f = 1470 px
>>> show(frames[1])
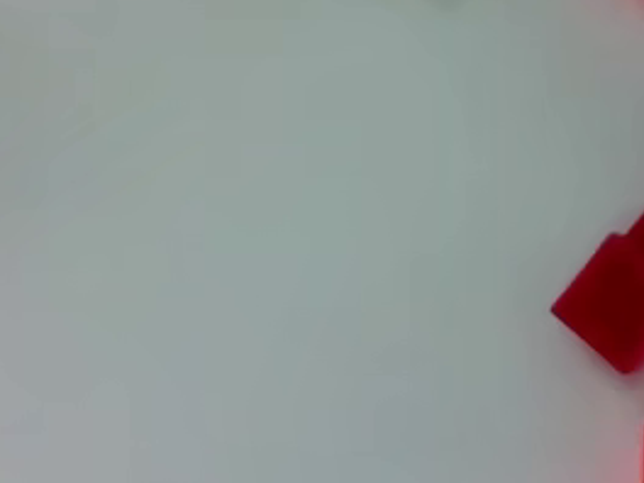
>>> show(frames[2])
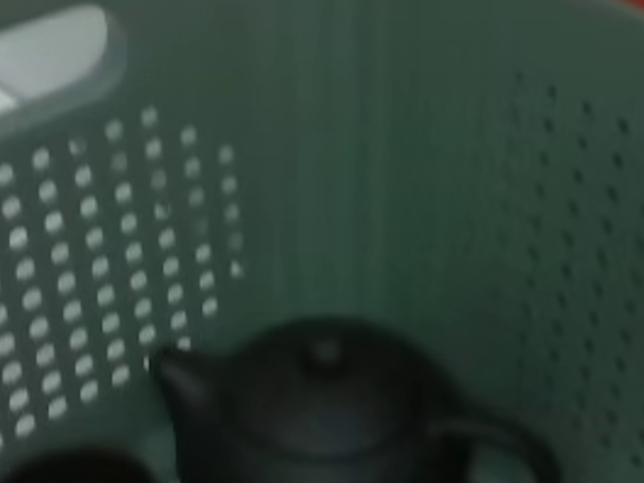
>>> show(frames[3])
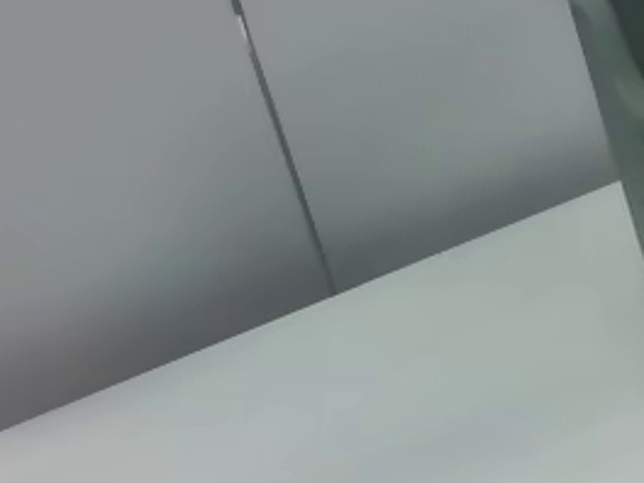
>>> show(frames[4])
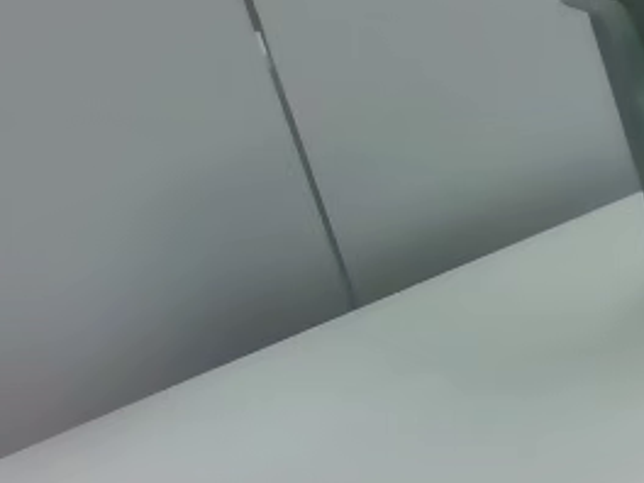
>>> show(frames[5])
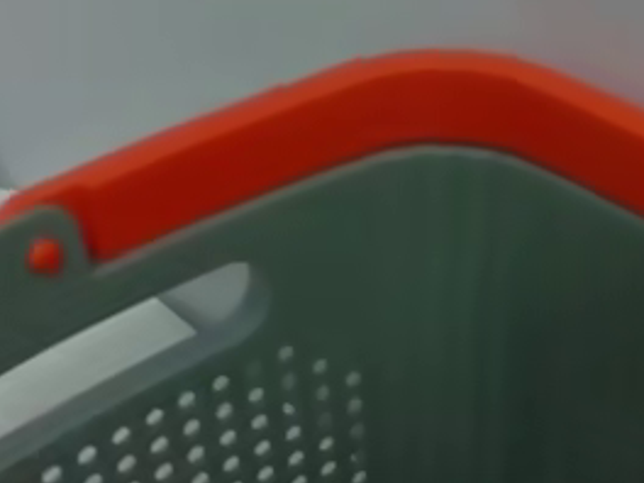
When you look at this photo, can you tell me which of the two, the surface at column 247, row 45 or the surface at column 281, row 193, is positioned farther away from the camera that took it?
the surface at column 247, row 45
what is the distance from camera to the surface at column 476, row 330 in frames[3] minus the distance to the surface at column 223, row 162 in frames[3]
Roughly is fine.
-16 centimetres
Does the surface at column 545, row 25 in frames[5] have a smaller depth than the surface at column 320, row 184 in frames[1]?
no
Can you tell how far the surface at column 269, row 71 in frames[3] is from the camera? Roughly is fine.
93 centimetres
